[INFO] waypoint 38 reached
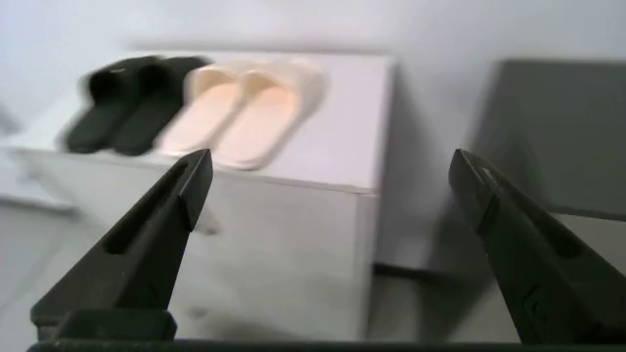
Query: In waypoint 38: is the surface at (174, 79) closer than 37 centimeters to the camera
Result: no
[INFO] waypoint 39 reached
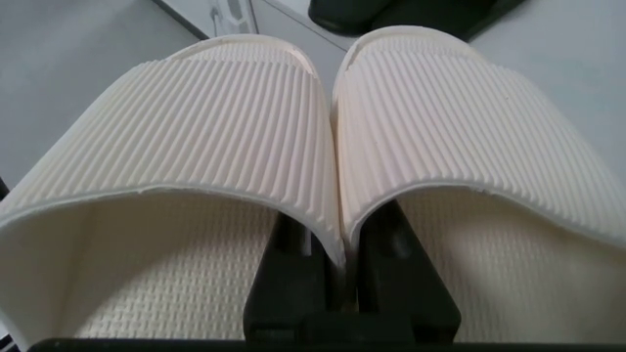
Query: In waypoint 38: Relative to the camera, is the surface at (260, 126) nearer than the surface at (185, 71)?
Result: yes
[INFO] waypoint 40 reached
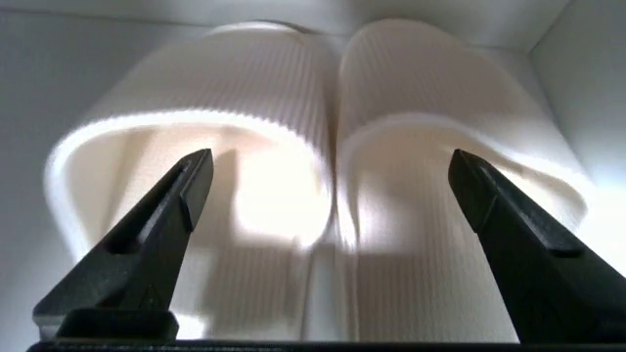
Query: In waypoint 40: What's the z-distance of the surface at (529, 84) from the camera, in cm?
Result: around 20.3 centimeters
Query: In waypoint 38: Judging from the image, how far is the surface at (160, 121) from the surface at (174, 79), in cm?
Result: around 8.7 centimeters
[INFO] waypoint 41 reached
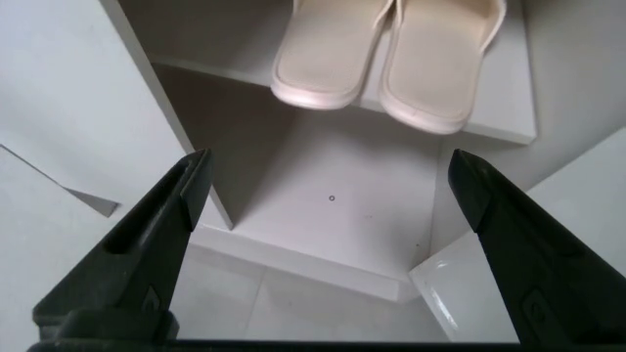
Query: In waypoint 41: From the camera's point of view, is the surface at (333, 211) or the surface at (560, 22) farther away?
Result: the surface at (333, 211)
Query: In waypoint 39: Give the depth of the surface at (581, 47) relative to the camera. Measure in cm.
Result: around 33.7 centimeters
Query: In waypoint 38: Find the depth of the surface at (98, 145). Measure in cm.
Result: around 41.0 centimeters
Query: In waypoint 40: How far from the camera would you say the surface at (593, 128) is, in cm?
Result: around 16.5 centimeters
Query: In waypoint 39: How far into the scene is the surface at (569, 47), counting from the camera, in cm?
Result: around 34.2 centimeters
